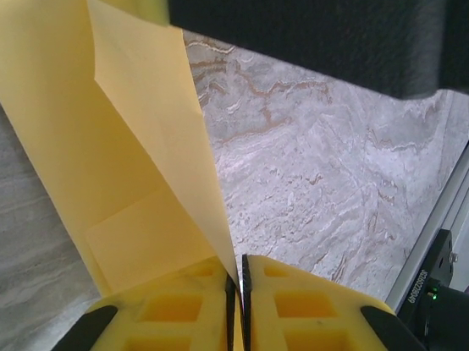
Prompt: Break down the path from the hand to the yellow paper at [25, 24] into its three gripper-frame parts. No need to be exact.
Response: left: 5 centimeters, then up: 6 centimeters, then forward: 2 centimeters

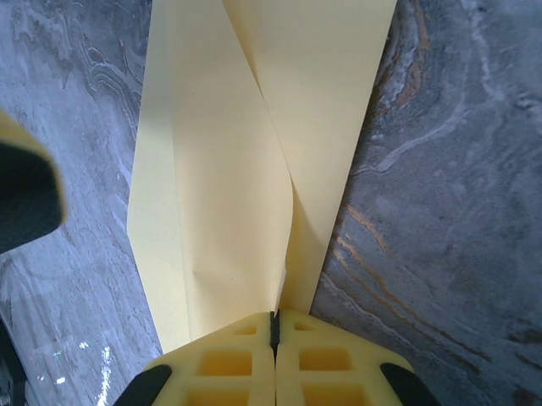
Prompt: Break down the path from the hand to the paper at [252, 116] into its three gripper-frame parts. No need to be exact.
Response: left: 1 centimeter, then up: 6 centimeters, then forward: 2 centimeters

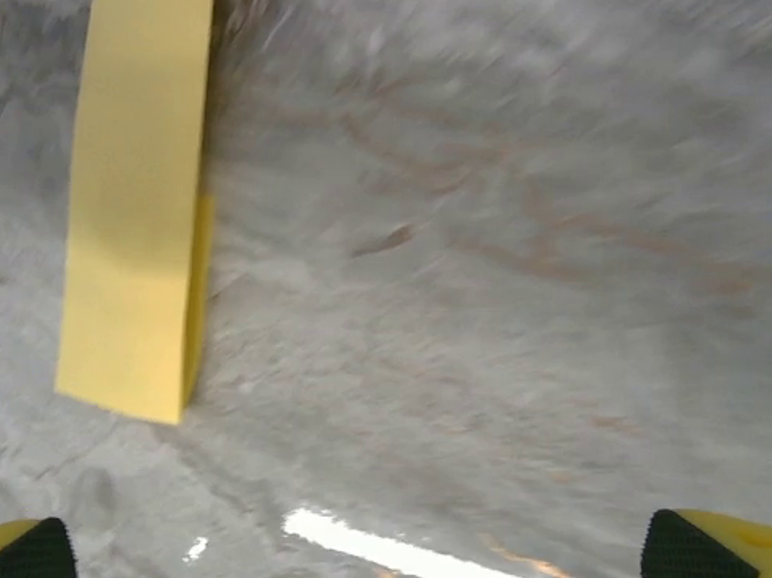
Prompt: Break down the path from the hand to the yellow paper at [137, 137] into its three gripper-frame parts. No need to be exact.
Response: left: 10 centimeters, then up: 2 centimeters, then forward: 21 centimeters

